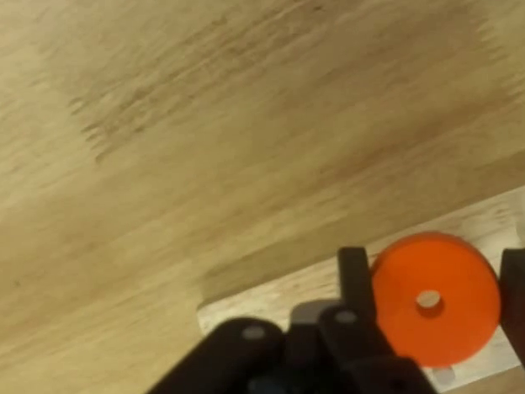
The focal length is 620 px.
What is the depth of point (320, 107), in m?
0.202
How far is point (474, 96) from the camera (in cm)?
20.0
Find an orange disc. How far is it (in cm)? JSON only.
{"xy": [437, 338], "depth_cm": 16.8}
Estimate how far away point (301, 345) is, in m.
0.125
